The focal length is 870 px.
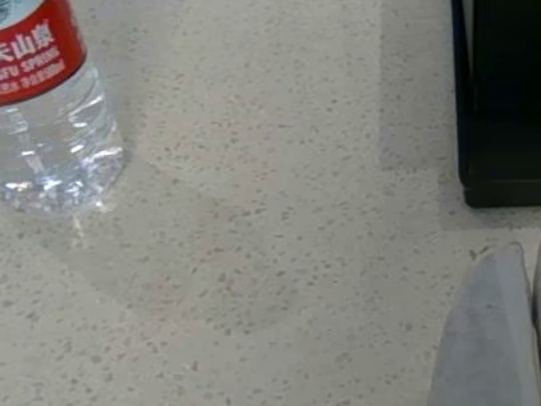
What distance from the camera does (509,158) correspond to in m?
0.39

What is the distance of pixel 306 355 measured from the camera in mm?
326

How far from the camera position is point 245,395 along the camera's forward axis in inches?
12.51

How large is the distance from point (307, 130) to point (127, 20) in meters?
0.16

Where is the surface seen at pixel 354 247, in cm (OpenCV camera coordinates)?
(3.6, 1.8, 36.5)

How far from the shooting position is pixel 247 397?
12.46 inches

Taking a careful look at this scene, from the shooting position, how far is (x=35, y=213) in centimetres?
40.5

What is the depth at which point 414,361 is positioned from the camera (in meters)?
0.32

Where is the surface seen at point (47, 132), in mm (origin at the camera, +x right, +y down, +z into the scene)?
(-85, -27, 374)

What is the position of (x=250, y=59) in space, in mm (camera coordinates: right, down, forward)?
(-8, -76, 487)

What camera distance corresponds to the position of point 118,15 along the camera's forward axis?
1.765ft

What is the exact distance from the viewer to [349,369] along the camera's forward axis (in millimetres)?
318

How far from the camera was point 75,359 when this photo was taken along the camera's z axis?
13.58 inches

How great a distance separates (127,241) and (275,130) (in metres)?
0.09

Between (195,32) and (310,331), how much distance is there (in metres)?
0.23
